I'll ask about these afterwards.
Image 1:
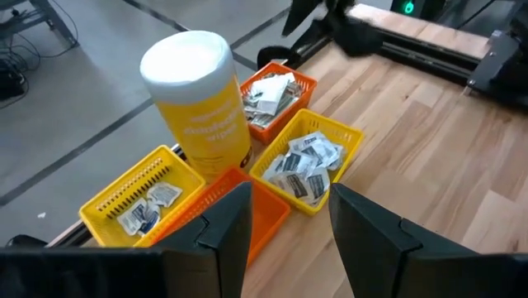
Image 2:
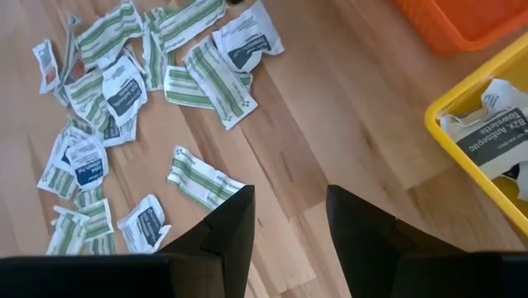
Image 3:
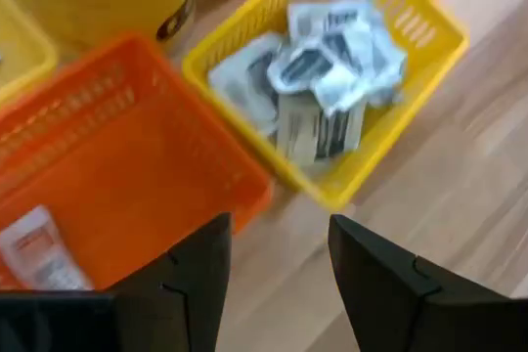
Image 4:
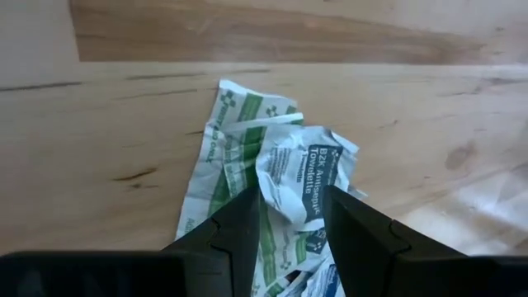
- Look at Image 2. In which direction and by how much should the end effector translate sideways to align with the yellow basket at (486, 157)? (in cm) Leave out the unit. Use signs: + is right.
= 12.3
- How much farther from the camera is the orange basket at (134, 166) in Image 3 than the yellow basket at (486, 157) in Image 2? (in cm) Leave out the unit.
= 4.1
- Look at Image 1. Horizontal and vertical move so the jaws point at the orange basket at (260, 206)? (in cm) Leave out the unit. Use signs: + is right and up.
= -1.9, -16.2
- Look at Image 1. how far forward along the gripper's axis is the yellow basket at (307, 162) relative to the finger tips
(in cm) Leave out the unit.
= 27.2
